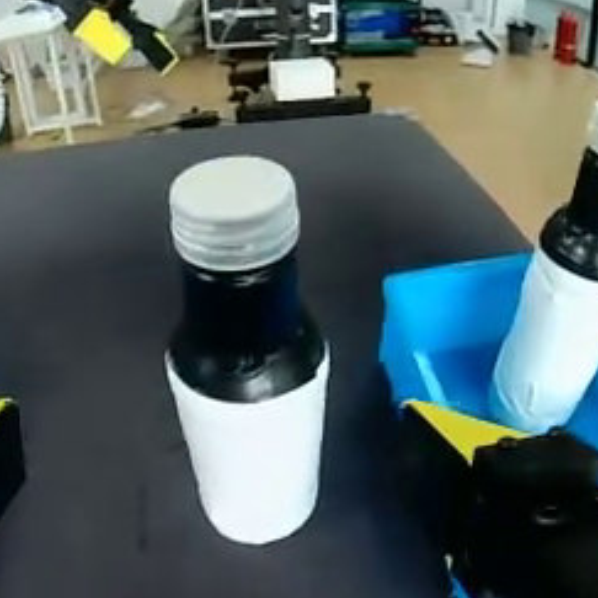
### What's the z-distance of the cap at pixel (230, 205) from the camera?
~15.2 centimeters.

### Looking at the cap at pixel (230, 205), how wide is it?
~3.8 centimeters.

